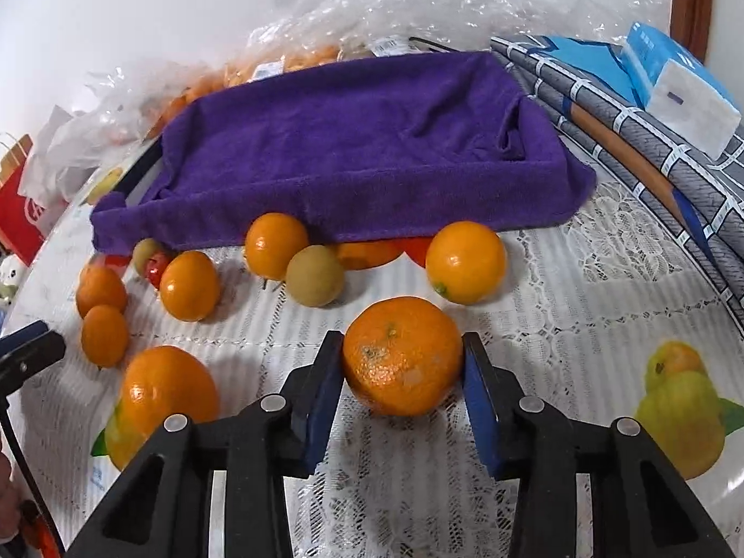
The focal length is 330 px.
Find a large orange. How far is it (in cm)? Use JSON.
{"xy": [403, 347], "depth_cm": 9.7}
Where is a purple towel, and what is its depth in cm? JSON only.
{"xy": [415, 145], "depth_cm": 21.4}
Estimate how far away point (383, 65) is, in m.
0.28
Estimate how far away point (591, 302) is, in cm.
13.3
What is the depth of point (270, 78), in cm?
29.4
